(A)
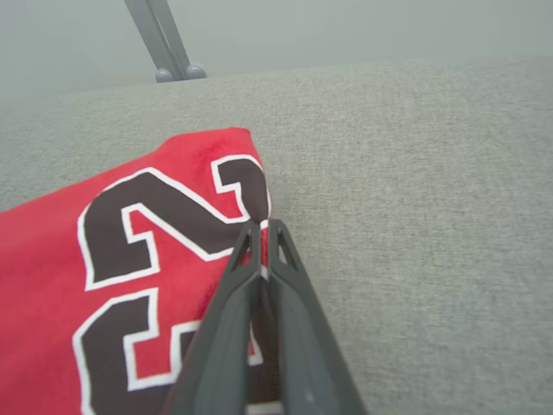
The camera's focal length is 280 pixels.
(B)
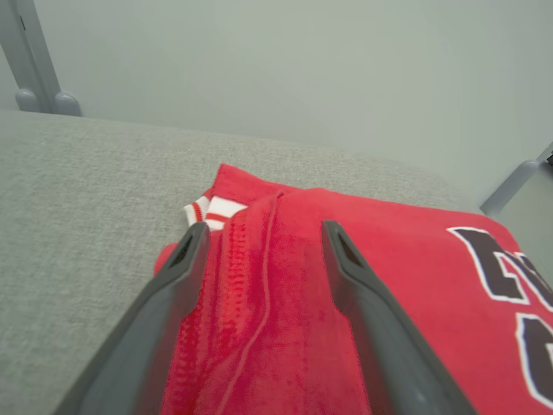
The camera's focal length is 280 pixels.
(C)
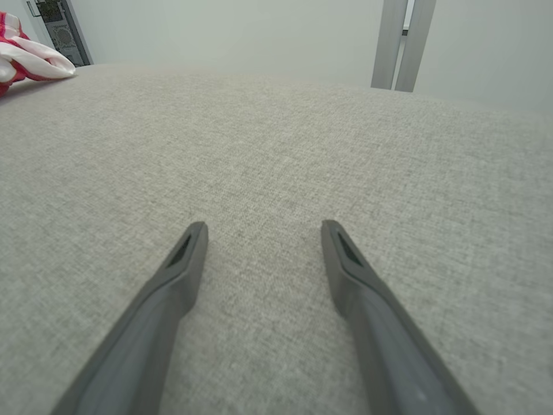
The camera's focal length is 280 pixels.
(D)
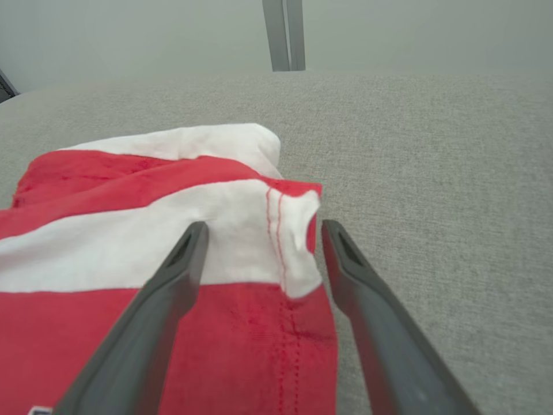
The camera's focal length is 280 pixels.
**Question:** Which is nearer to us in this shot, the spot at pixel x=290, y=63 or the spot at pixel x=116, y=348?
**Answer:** spot at pixel x=116, y=348

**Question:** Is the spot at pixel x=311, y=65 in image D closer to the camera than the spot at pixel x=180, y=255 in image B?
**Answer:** no

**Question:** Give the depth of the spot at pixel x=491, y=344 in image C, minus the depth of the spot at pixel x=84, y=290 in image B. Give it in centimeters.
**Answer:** -4.0

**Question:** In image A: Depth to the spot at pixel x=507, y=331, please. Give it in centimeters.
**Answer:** 11.8

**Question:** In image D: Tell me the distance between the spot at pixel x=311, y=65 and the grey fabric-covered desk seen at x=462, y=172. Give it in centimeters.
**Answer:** 53.1

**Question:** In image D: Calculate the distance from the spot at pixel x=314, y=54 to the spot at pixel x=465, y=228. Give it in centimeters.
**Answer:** 56.3

